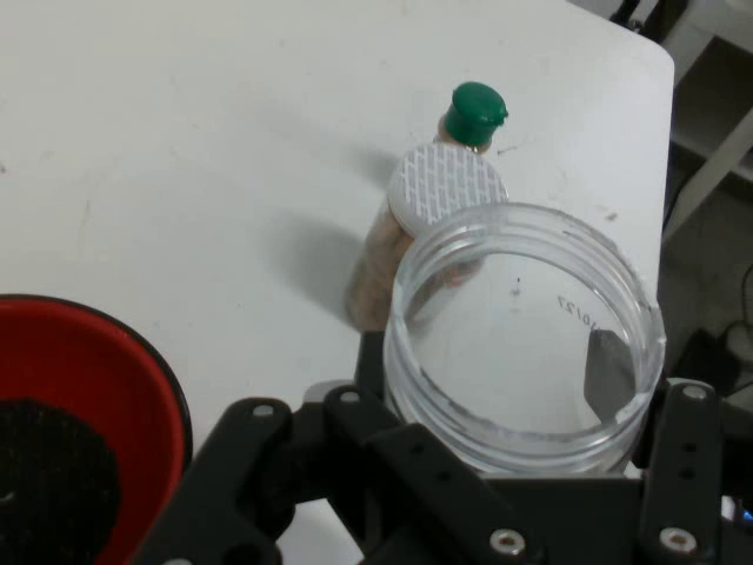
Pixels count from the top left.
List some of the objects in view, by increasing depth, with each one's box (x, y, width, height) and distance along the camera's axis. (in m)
- red bowl: [0, 295, 192, 270], 0.358 m
- jar with white lid: [346, 144, 161, 187], 0.378 m
- bottle with green cap: [435, 82, 73, 71], 0.449 m

